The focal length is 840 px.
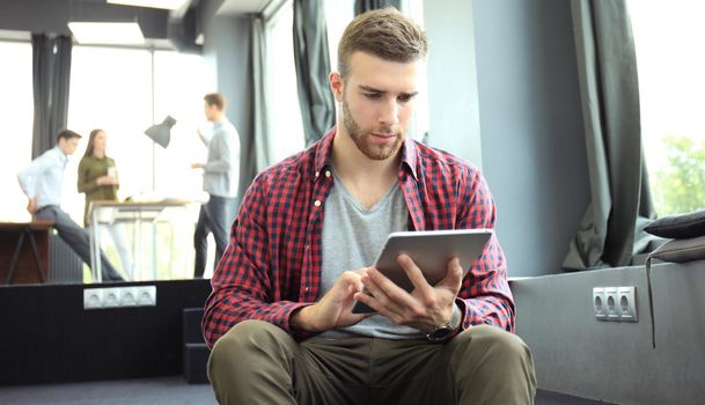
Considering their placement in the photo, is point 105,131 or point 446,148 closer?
point 446,148

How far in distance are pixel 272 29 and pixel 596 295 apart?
584 cm

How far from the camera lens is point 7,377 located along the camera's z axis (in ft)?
12.1

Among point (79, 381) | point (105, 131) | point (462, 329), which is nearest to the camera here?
point (462, 329)

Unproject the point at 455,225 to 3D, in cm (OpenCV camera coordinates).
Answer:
(18, 4, 146)

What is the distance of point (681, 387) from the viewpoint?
2.12 m

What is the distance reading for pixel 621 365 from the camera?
7.85 feet

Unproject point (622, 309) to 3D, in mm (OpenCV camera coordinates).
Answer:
(761, 302, 2355)

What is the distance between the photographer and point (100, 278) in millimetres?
5227

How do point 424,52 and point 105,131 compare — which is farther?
point 105,131

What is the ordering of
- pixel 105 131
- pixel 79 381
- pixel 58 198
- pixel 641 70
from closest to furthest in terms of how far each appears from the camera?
pixel 641 70, pixel 79 381, pixel 58 198, pixel 105 131

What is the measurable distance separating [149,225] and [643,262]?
3720 mm

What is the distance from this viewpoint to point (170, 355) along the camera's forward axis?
149 inches

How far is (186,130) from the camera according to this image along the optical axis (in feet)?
24.0

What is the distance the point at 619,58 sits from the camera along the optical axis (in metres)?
2.78

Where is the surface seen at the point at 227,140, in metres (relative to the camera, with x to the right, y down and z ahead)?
(-0.82, -0.41, 5.47)

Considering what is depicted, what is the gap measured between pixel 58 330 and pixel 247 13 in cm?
482

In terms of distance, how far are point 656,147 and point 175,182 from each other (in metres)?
5.14

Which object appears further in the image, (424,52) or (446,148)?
(446,148)

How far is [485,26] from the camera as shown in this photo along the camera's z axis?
3133mm

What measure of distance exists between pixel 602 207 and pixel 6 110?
589 centimetres

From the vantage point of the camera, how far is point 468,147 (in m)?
3.18

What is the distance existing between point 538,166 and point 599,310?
2.57 feet
